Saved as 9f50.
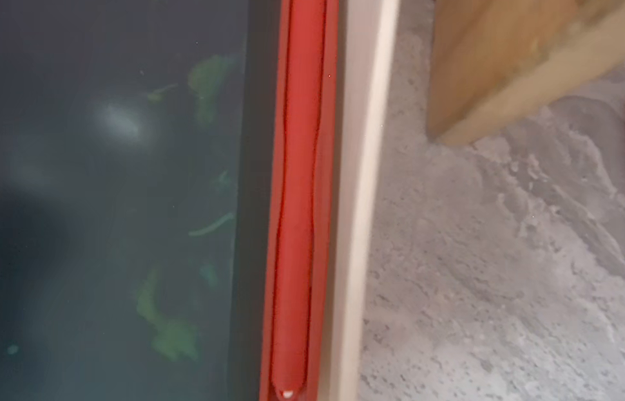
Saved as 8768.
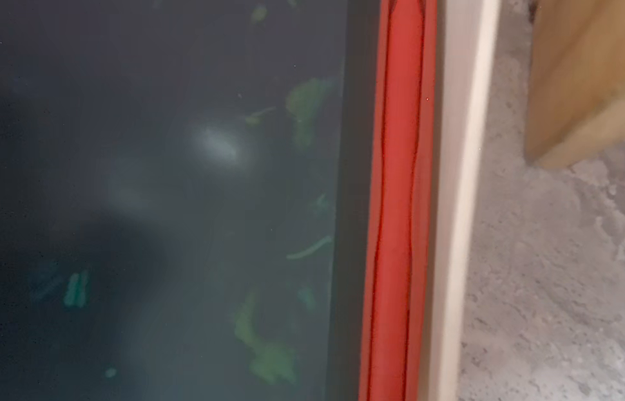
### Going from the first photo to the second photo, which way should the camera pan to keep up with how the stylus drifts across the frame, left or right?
right

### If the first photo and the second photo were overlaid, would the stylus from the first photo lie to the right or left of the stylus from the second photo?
left

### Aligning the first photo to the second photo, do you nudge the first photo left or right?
right

